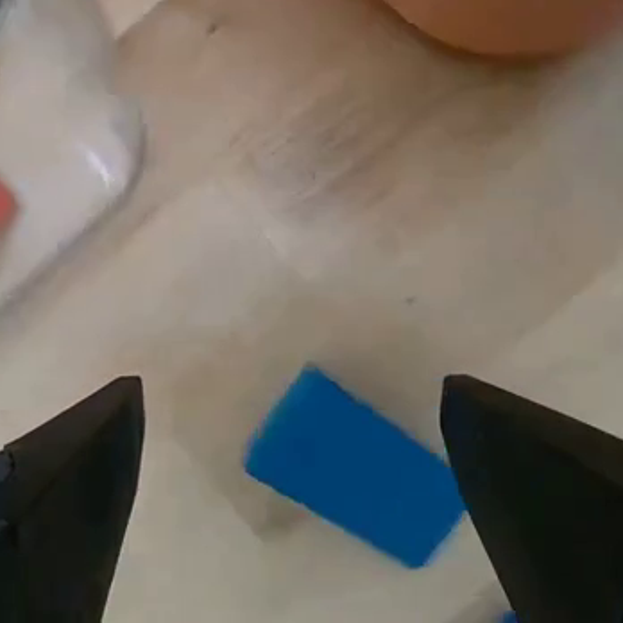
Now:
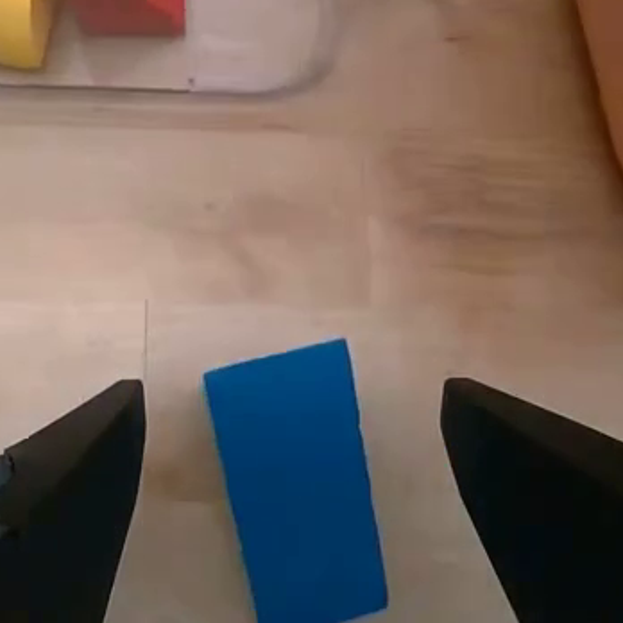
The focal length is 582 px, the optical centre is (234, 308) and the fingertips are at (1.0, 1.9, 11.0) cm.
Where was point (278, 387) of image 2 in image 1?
[298, 423]
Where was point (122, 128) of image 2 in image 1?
[44, 308]
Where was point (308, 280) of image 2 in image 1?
[259, 310]
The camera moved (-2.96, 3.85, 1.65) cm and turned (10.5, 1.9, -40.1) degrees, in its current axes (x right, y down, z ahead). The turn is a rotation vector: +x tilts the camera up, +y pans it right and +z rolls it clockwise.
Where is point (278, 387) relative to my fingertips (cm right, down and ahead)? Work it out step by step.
In image 1: (298, 423)
Lens distortion: small
With the camera's turn undone = (298, 423) rotated by (-10.5, -1.9, 40.1) degrees = (152, 539)
Shift in y = 539 - 387 = 152 px
Pixels from centre = 539 - 308 = 231 px
Depth = (focal length * move down - pixels from centre * move ahead) / shift = (582 * 3.85 - 231 * 1.65) / 152 = (2240.7 - 381.15) / 152 = 1859.55 / 152 = 12.2 cm
Right of the camera = (x - centre x) * depth / focal length = (278 - 234) * 12.2 / 582 = 0.9 cm
Down from the camera = (y - centre y) * depth / focal length = (387 - 308) * 12.2 / 582 = 1.7 cm
Offset = (right, down, depth) - fingertips = (0.9, 1.7, 12.2) - (1.0, 1.9, 11.0) = (-0.1, -0.2, 1.2) cm
Between the fingers? maybe
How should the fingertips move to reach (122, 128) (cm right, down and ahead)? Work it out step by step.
In image 1: (44, 308)
Lens distortion: small
With the camera's turn undone = (44, 308) rotated by (-10.5, -1.9, 40.1) degrees = (34, 277)
Shift in y = 277 - 128 = 149 px
Pixels from centre = 277 - 308 = -31 px
Depth = (focal length * move down - pixels from centre * move ahead) / shift = (582 * 3.85 - (-31) * 1.65) / 149 = (2240.7 - (-51.15)) / 149 = 2291.85 / 149 = 15.4 cm
Right of the camera = (x - centre x) * depth / focal length = (122 - 234) * 15.4 / 582 = -3.0 cm
Down from the camera = (y - centre y) * depth / focal length = (128 - 308) * 15.4 / 582 = -4.8 cm
Offset = (right, down, depth) - fingertips = (-3.0, -4.8, 15.4) - (1.0, 1.9, 11.0) = (-4.0, -6.7, 4.4) cm
Between the fingers? no
